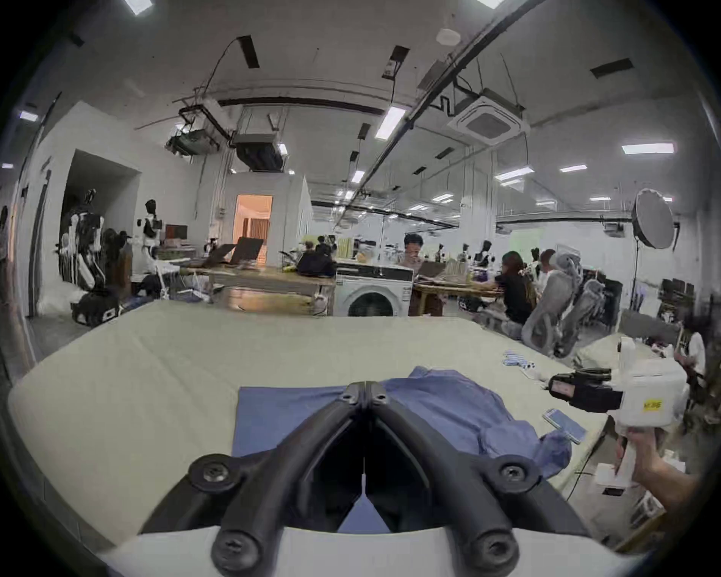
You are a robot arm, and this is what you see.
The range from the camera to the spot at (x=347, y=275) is 1.50 metres.
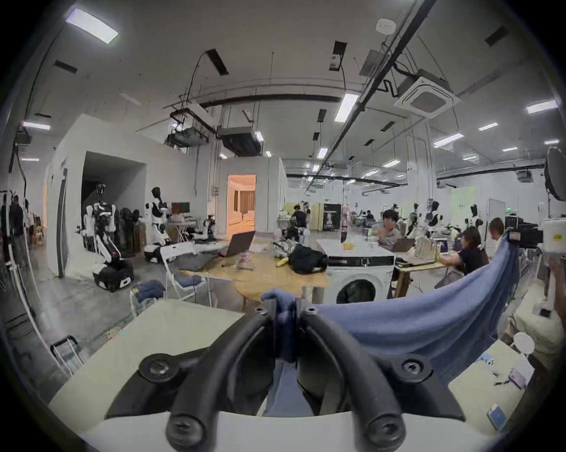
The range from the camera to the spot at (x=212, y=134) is 5.11 metres.
